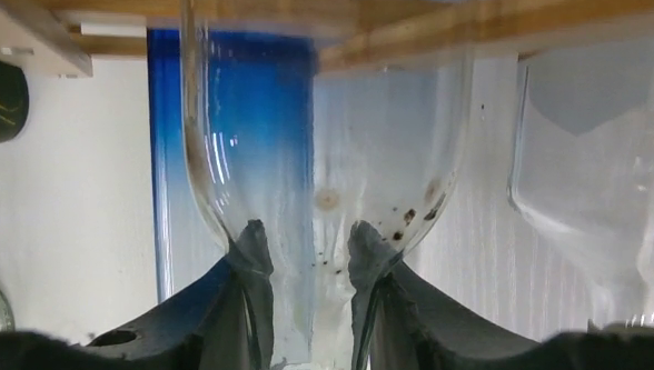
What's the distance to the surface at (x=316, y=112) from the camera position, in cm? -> 10.2 centimetres.
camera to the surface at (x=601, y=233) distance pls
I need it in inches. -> 8.1 inches.
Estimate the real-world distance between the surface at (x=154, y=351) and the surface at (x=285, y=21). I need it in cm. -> 7.0 centimetres.
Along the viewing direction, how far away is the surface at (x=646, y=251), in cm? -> 20.0 centimetres.
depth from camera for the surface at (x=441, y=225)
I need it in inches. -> 9.3 inches.
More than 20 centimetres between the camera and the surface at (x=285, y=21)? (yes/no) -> No.
